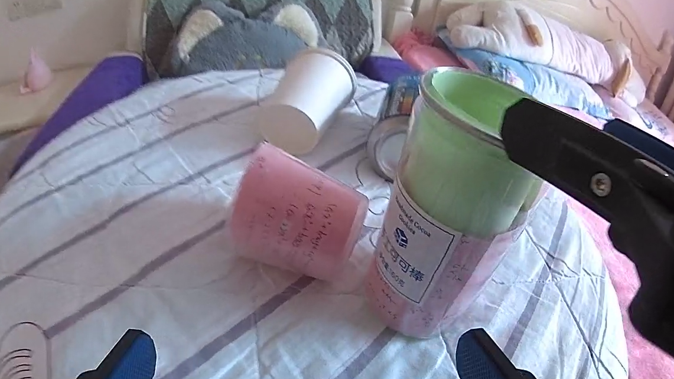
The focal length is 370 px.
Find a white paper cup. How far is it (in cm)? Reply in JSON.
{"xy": [305, 108], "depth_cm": 27.7}
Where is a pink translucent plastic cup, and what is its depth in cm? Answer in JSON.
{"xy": [296, 219], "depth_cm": 18.7}
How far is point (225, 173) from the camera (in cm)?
28.3
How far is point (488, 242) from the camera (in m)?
0.14
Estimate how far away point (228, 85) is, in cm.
39.7
